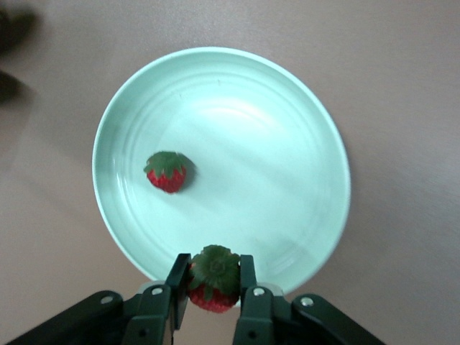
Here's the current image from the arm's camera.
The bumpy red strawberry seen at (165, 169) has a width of 3.0 cm.
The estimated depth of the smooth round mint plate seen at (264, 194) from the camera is 22.1 cm.
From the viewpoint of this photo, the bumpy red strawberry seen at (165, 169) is 20.8 cm away.
